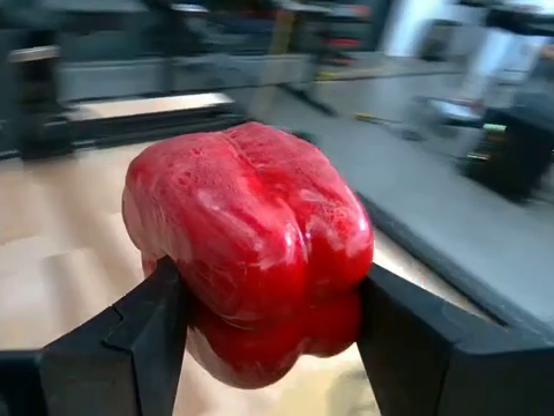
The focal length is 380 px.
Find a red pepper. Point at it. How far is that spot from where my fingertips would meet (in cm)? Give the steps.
Where the fingertips would meet: pixel (272, 272), depth: about 10.9 cm
Red pepper: pixel (241, 206), depth: about 8.6 cm
Forward = object depth - fingertip depth = 8.6 - 10.9 = -2.3 cm
Right of the fingertips: about -0.9 cm
Down from the fingertips: about -1.9 cm
Total distance = sqrt(forward^2 + right^2 + down^2) = sqrt((-2.3)^2 + (-0.9)^2 + (-1.9)^2) = 3.1 cm
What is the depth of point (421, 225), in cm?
210.3
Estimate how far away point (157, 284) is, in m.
0.085
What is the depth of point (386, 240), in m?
0.512
